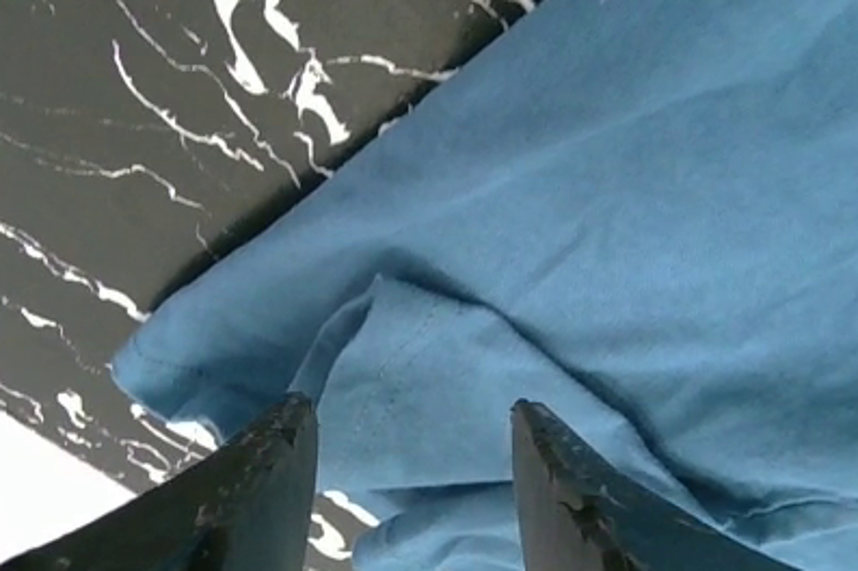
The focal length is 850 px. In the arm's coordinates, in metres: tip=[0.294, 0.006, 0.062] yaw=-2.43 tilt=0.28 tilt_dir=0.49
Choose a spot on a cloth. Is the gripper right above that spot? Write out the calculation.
Cloth: pixel (763, 206)
Spot straight below the gripper: (479, 237)
Gap right in the picture ≈ 0.053 m
Gap up in the picture ≈ 0.022 m
Picture right, in the arm's axes = (cos(yaw), sin(yaw)) = (cos(-2.43), sin(-2.43)) = (-0.757, -0.653)
Picture up, in the arm's axes = (-sin(yaw), cos(yaw)) = (0.653, -0.757)
Move = gap right × picture right + gap up × picture up = 0.053 × (-0.757, -0.653) + 0.022 × (0.653, -0.757) = (-0.026, -0.051) m
New position = tip + move = (0.294, 0.006) + (-0.026, -0.051) = (0.268, -0.045) m
Distance to move = √((-0.026)² + (-0.051)²) = 0.057 m
Lined up (within 0.02 m)? 0.057 ≥ 0.02, so no
